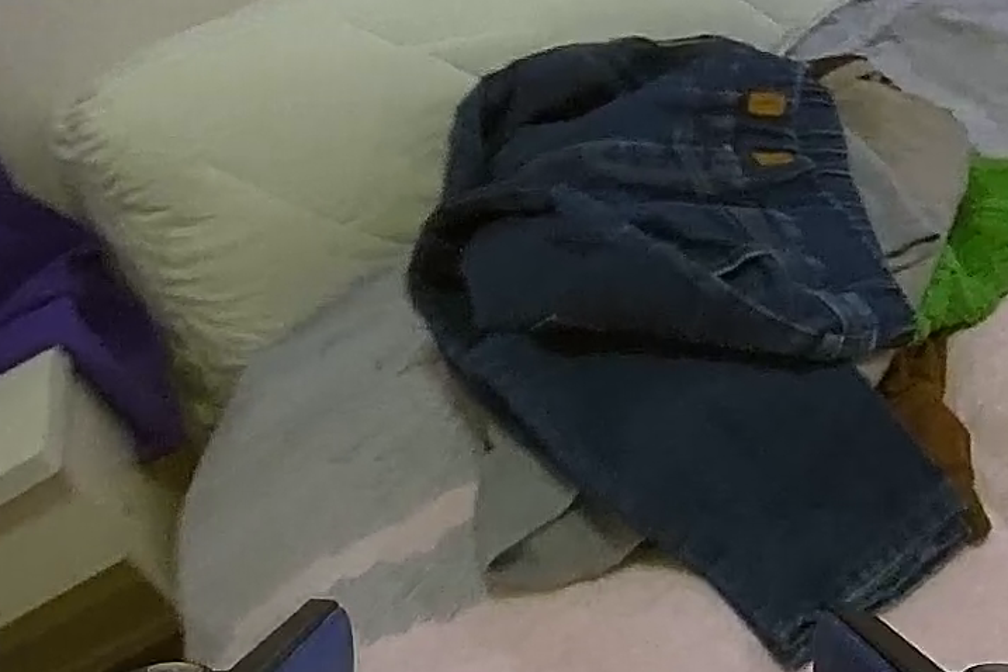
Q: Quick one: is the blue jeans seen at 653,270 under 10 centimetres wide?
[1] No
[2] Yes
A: [1] No
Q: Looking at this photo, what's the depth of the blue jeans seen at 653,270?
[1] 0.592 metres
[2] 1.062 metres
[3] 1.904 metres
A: [1] 0.592 metres
